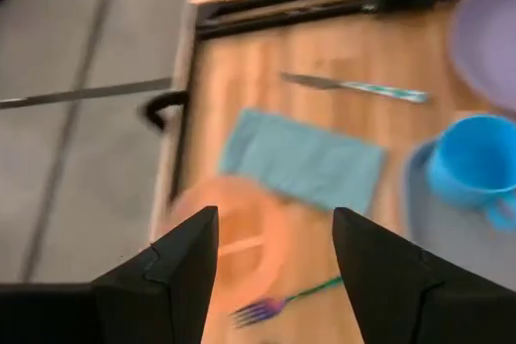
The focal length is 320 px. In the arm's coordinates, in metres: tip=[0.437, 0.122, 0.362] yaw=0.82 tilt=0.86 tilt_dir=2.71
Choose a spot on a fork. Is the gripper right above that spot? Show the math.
Fork: pixel (279, 306)
Where the gripper would land: (356, 297)
Error right in the image ~ -0.099 m
Error up in the image ~ -0.009 m
Image right, in the arm's axes = (cos(yaw), sin(yaw)) = (cos(0.82), sin(0.82)) = (0.682, 0.731)
Image up, in the arm's axes = (-sin(yaw), cos(yaw)) = (-0.731, 0.682)
Move = error right * image right + error up * image up = -0.099 * (0.682, 0.731) + (-0.009) * (-0.731, 0.682) = (-0.061, -0.079) m
Goal = tip + move = (0.437, 0.122) + (-0.061, -0.079) = (0.376, 0.043) m
Distance to move = sqrt((-0.061)**2 + (-0.079)**2) = 0.100 m
Lined up (within 0.02 m)? 0.100 >= 0.02, so no
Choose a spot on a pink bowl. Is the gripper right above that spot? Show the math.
Pink bowl: pixel (230, 235)
Where the gripper would land: (356, 297)
Error right in the image ~ -0.168 m
Error up in the image ~ 0.089 m
Image right, in the arm's axes = (cos(yaw), sin(yaw)) = (cos(0.82), sin(0.82)) = (0.682, 0.731)
Image up, in the arm's axes = (-sin(yaw), cos(yaw)) = (-0.731, 0.682)
Move = error right * image right + error up * image up = -0.168 * (0.682, 0.731) + 0.089 * (-0.731, 0.682) = (-0.180, -0.062) m
Goal = tip + move = (0.437, 0.122) + (-0.180, -0.062) = (0.257, 0.060) m
Distance to move = sqrt((-0.180)**2 + (-0.062)**2) = 0.190 m
Lined up (within 0.02 m)? 0.190 >= 0.02, so no
